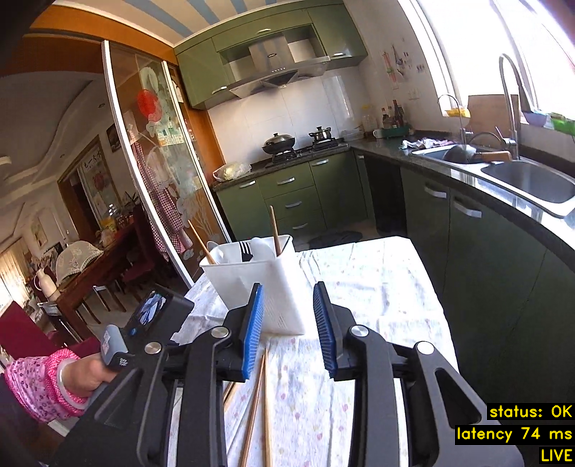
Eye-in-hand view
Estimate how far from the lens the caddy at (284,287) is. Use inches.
11.4 inches
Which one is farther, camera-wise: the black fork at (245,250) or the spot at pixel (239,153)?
The spot at pixel (239,153)
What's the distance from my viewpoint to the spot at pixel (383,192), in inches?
50.6 inches
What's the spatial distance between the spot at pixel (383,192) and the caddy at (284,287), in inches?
48.2 inches
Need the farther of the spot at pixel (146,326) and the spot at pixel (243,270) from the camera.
The spot at pixel (243,270)
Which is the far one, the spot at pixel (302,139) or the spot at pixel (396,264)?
The spot at pixel (302,139)
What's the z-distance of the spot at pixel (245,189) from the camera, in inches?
74.8 inches
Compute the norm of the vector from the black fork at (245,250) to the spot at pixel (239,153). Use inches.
86.2 inches
